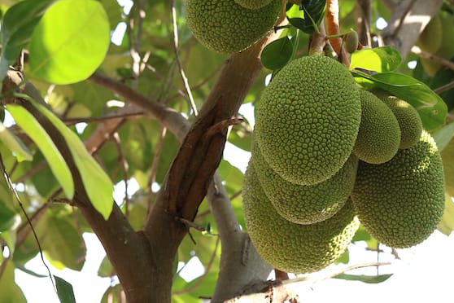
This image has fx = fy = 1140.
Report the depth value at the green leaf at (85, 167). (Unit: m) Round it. 1.5 metres
